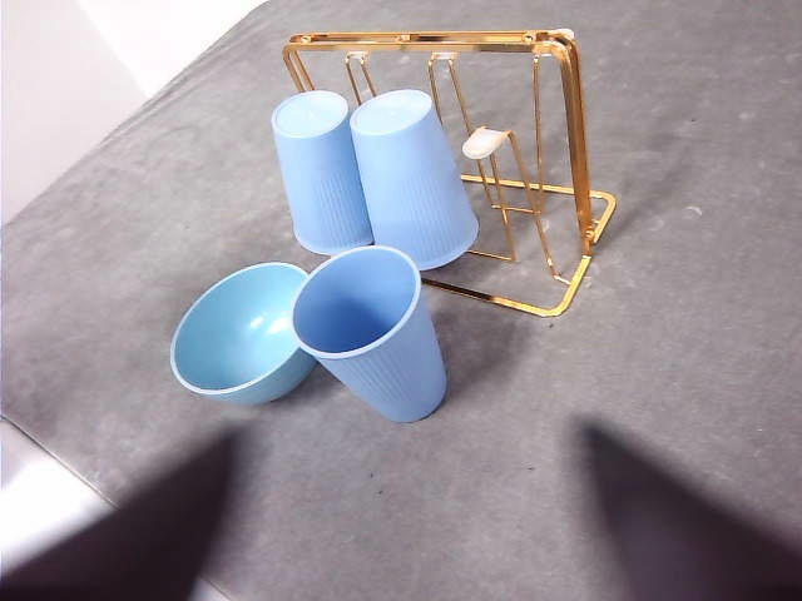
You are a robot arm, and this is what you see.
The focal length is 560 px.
* **lateral gap from the fingertips to the cup at x=360, y=312:** left 34 millimeters
* **the bowl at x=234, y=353 side relative to gripper (left/right):** left
